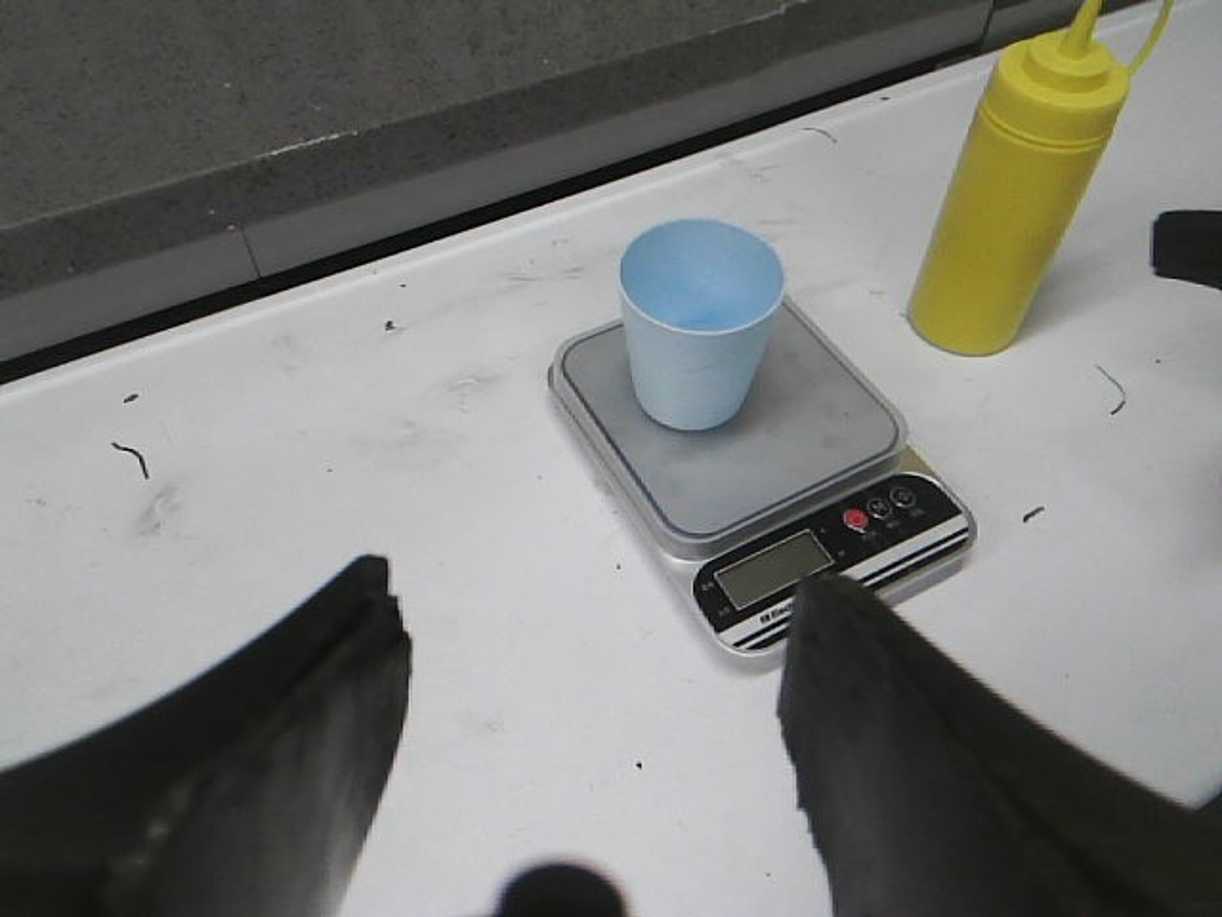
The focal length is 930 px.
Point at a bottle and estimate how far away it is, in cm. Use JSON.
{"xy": [1051, 106], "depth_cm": 42.5}
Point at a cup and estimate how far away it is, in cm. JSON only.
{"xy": [701, 281], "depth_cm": 45.4}
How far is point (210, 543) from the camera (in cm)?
46.5
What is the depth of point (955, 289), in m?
0.52
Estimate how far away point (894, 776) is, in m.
0.09
